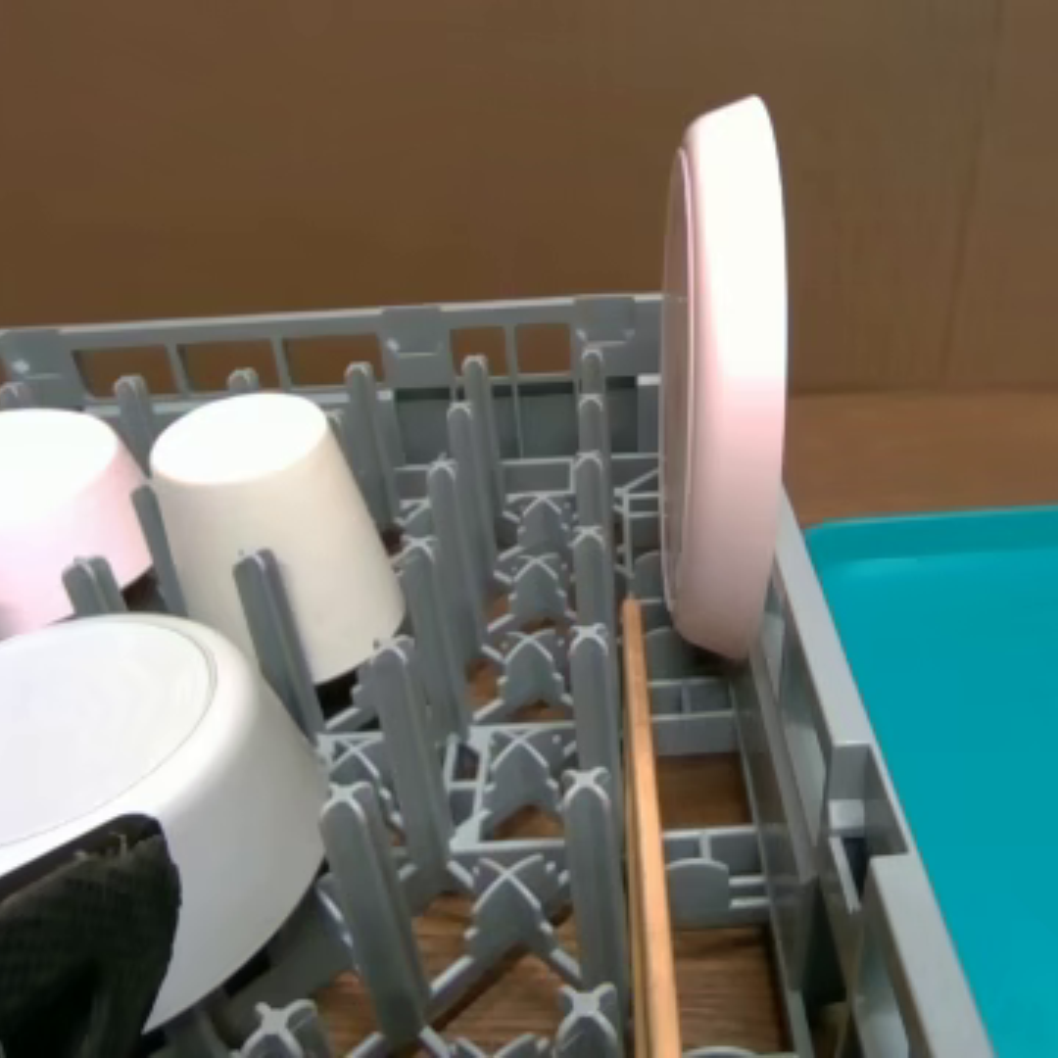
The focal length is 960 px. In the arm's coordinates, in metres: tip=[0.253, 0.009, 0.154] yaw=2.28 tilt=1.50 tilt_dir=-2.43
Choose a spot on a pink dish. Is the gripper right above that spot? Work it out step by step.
Pink dish: at (724, 310)
Where the gripper would land: below the picture
Offset right in the picture ≈ 0.022 m
Offset up in the picture ≈ 0.168 m
Picture right, in the arm's axes = (cos(yaw), sin(yaw)) = (cos(2.28), sin(2.28)) = (-0.651, 0.759)
Picture up, in the arm's axes = (-sin(yaw), cos(yaw)) = (-0.759, -0.651)
Move = offset right × picture right + offset up × picture up = 0.022 × (-0.651, 0.759) + 0.168 × (-0.759, -0.651) = (-0.142, -0.093) m
Goal = tip + move = (0.253, 0.009) + (-0.142, -0.093) = (0.111, -0.084) m
Distance to move = √((-0.142)² + (-0.093)²) = 0.170 m
Lined up (within 0.02 m)? 0.170 ≥ 0.02, so no
